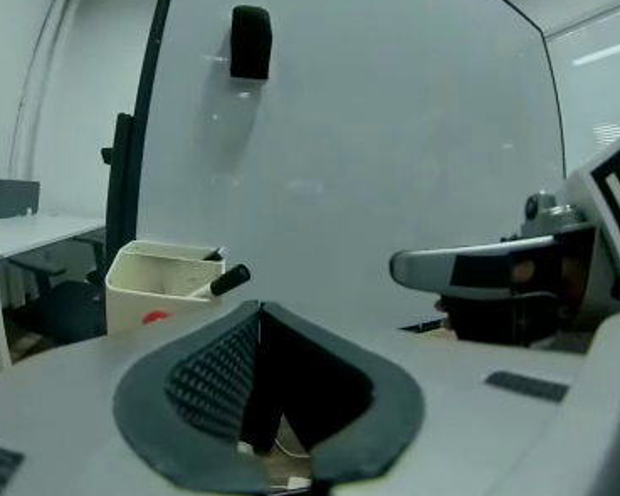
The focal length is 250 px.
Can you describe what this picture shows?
A dark gripper is in front of a large whiteboard with a black object on it, with a cream-colored container holding a marker to the left, a desk in the background, and part of another device on the right.
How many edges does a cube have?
Twelve edges.
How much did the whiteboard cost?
I can't tell that from the photo.
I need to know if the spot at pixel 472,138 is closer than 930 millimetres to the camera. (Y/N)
Y.
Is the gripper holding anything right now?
No, it looks empty.
